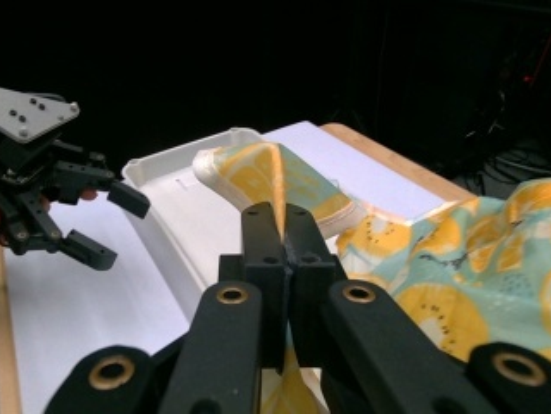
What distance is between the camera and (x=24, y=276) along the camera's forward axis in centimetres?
38.5

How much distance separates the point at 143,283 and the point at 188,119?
102.5 cm

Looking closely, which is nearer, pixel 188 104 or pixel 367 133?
pixel 188 104

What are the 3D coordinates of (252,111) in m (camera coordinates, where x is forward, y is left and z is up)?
(1.464, 0.093, 0.374)

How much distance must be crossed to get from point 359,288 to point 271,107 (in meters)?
1.485

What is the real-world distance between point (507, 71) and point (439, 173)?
1.690 feet

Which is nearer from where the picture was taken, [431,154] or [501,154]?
[431,154]

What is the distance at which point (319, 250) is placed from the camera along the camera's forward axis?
0.083 meters

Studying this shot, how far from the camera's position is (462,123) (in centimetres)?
153.5

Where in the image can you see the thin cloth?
(532, 259)

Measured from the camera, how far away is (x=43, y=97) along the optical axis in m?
0.272

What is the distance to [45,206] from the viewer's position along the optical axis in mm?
307

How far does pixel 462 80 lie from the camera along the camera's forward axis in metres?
1.441

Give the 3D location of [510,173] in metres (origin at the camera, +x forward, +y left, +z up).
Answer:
(1.769, -1.048, 0.151)

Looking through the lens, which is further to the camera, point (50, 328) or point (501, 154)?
point (501, 154)

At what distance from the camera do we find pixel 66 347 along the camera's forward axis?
32.4 cm

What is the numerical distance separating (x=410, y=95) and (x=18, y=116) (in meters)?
1.529

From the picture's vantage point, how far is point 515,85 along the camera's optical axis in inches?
69.30
